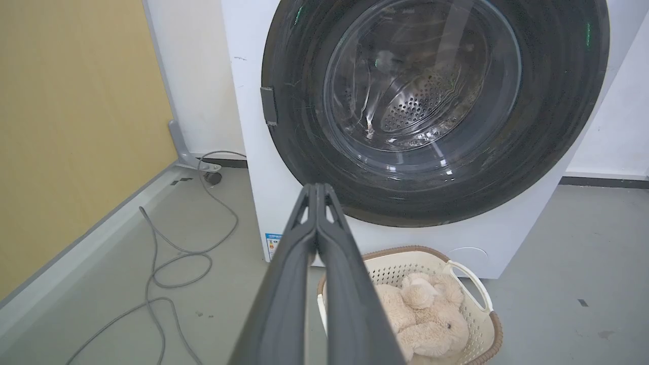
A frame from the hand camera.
At what distance from the camera does the point at (x=220, y=102) appear? Roughly is fine. Answer in a sentence.
The point at (x=220, y=102) sits about 1.03 metres away.
Let me know whether the door at (x=435, y=111) is farther from the camera than 0.62 metres.
no
Camera-to-point at (x=483, y=230) range? Roughly is fine. Tell me briefly.
0.53 metres from the camera.
I'm trying to figure out if the point at (x=329, y=151) or the point at (x=321, y=16) is closer to the camera. Which? Tell me briefly.
the point at (x=321, y=16)
